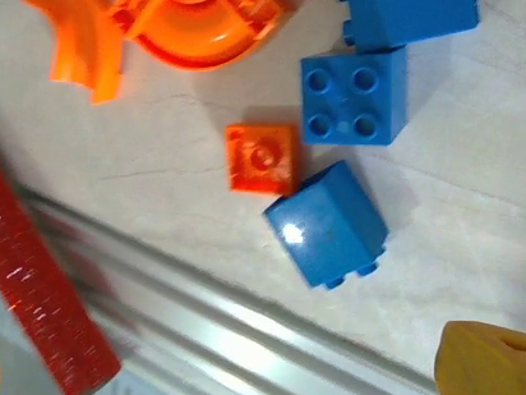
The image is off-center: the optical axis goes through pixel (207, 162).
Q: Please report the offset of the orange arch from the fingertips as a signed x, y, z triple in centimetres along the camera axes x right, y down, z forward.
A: (-0.7, -10.2, 13.3)
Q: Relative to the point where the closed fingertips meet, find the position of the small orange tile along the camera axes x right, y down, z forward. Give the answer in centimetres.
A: (2.4, -3.6, 13.7)
